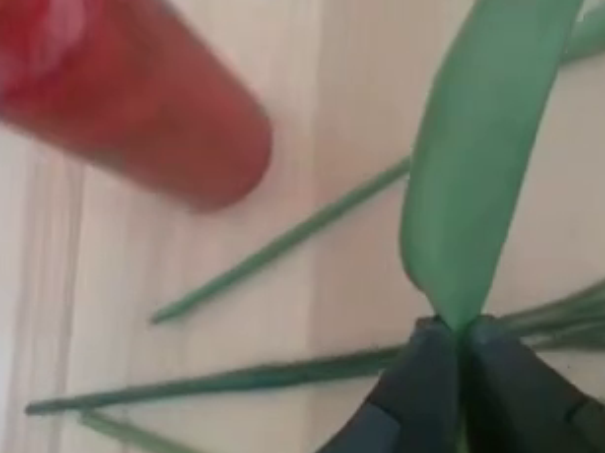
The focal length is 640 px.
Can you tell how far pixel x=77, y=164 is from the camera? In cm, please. 26.4 cm
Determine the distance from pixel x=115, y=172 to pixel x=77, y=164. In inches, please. 3.2 in
